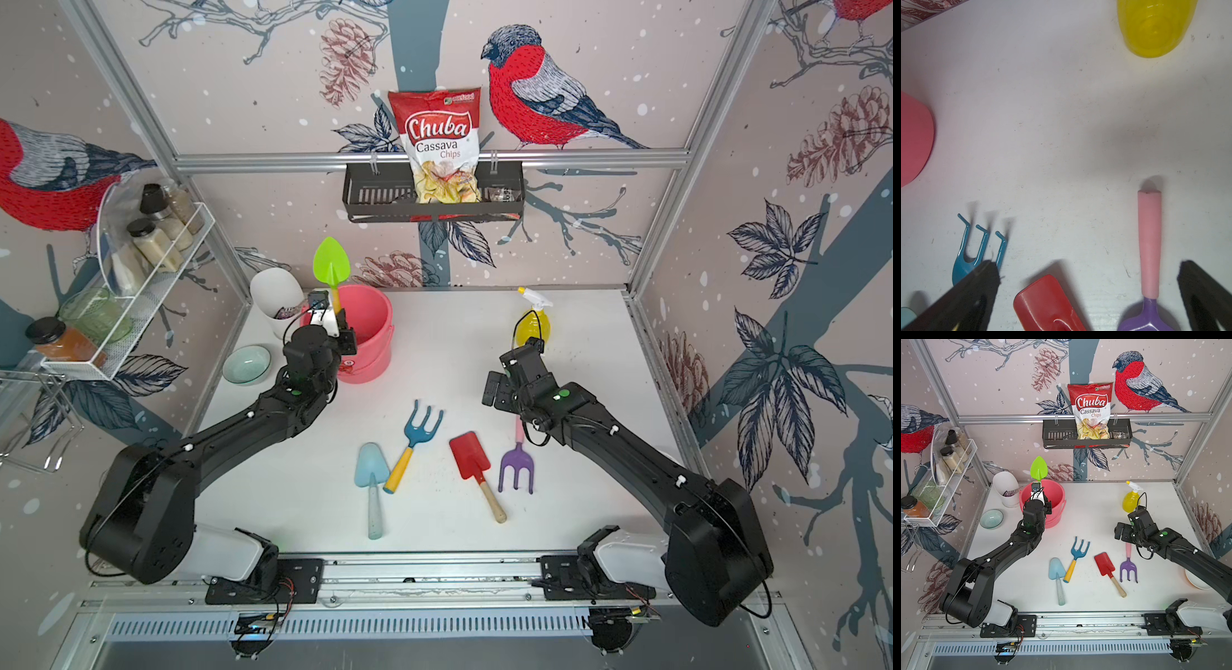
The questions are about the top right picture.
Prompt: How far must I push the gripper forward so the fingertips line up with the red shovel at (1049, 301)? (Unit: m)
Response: about 0.064 meters

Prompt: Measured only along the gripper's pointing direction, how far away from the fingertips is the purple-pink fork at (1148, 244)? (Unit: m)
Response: about 0.076 meters

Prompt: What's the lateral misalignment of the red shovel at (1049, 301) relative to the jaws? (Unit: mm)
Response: 47 millimeters left

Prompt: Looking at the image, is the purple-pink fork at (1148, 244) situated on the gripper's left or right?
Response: right

